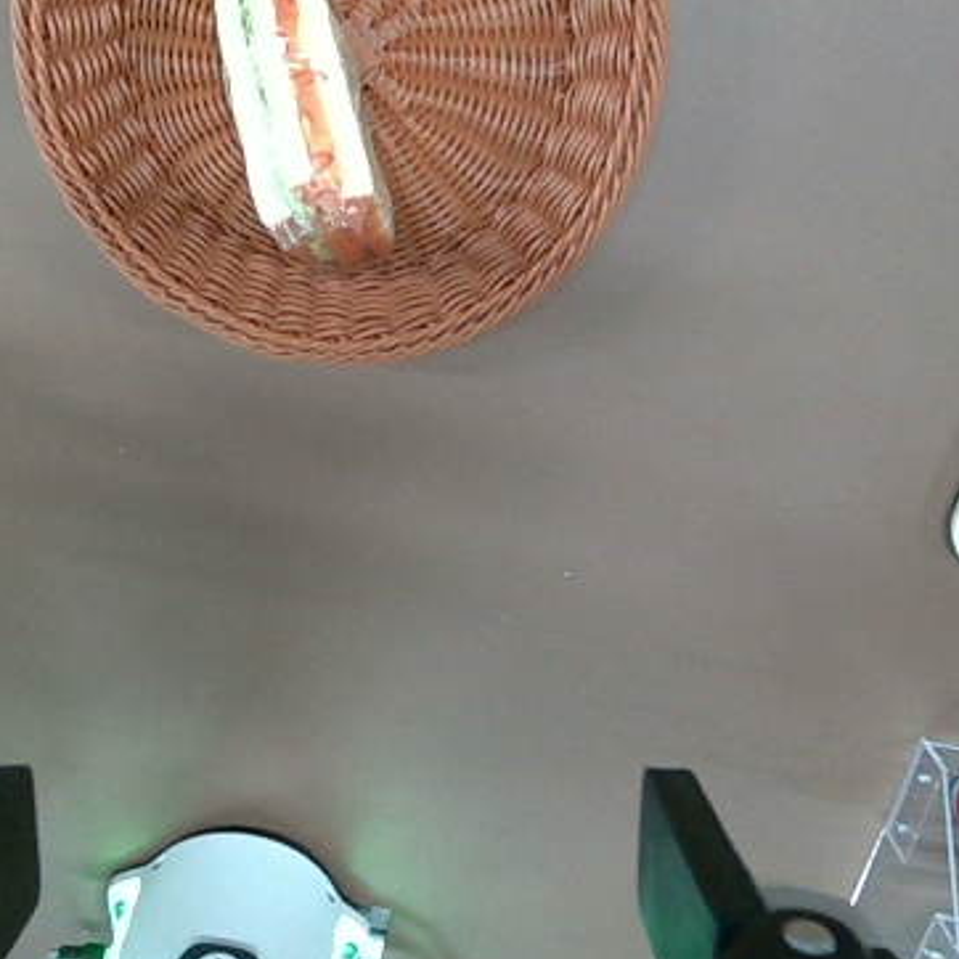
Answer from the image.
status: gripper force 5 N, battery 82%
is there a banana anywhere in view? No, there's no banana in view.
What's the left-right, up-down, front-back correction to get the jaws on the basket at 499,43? Shift 5.1 centimetres to the right, 19.2 centimetres up and 36.9 centimetres forward.
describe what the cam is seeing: A wrapped sandwich sits in a round brown wicker basket on a grey-brown surface, with gripper parts along the bottom edge and part of a clear plastic item at the lower right.
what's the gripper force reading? 5 N
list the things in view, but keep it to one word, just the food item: Sandwich
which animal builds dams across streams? Beavers build dams across streams.
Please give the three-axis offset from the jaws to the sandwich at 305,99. The fingertips need to go 3.5 centimetres to the left, 15.3 centimetres up and 28.9 centimetres forward.
